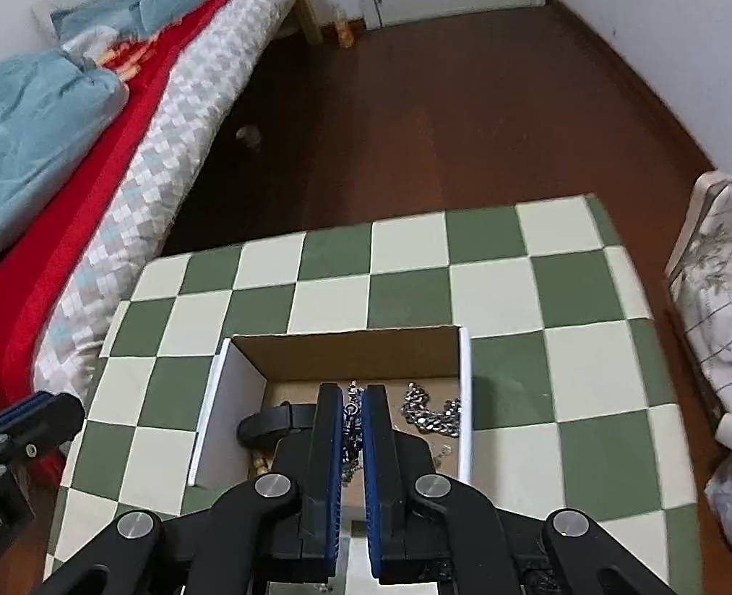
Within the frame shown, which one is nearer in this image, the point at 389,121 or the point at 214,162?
the point at 389,121

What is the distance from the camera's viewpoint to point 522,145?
1145 millimetres

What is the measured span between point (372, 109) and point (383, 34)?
74.7 centimetres

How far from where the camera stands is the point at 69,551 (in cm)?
30.7

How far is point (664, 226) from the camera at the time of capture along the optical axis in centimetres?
87.8

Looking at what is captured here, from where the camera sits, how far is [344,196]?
3.891 ft

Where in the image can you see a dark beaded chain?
(352,429)

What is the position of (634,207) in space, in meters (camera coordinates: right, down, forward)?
(0.657, -0.212, 0.930)

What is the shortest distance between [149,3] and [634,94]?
194.8 centimetres

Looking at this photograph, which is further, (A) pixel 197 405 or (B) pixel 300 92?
(B) pixel 300 92

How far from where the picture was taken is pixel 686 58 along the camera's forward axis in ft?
2.68

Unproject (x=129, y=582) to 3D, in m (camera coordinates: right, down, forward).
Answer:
(-0.033, 0.041, 0.047)

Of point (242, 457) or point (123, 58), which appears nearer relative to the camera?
point (242, 457)

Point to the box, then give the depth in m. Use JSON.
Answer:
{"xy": [225, 407], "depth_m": 0.308}

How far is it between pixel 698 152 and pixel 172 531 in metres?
1.30

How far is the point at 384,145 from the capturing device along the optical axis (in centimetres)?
128.3

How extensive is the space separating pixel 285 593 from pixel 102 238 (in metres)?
0.53

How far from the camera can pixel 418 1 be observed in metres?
1.82

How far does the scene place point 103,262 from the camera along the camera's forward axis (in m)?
0.54
